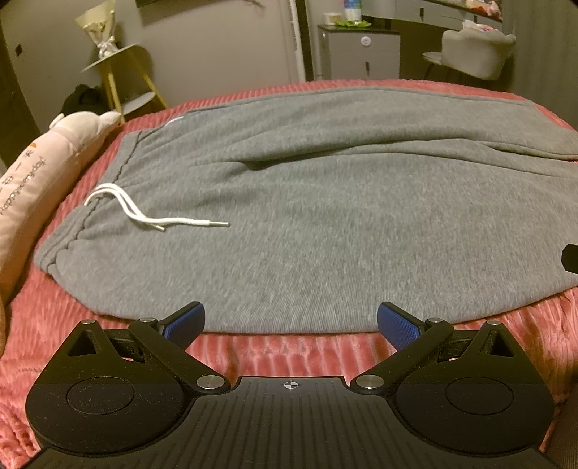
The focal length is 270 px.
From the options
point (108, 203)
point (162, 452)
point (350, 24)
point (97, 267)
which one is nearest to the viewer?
point (162, 452)

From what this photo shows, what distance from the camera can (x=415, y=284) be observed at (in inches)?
8.17

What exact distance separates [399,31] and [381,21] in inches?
4.53

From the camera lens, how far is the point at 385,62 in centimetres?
118.8

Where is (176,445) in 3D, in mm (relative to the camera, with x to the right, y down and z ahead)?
(-23, 41, 38)

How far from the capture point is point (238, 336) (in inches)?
7.66

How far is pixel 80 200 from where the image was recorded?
356 millimetres

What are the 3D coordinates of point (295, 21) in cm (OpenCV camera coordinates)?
(3.3, -119.9, 114.2)

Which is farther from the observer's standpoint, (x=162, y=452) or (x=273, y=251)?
(x=273, y=251)

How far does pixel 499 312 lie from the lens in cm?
17.2

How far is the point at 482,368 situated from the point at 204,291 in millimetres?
209

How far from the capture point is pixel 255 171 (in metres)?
0.314

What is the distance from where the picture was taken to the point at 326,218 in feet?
0.855

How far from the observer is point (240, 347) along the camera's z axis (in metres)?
0.189

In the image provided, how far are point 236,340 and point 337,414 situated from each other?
157mm

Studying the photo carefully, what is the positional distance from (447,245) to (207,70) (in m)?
1.900

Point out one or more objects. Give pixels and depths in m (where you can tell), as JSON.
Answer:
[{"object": "pink plush pillow", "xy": [33, 188]}, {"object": "white drawstring", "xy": [142, 219], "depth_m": 0.275}, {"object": "pink ribbed bedspread", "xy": [282, 350], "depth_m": 0.184}]

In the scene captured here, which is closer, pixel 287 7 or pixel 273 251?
pixel 273 251
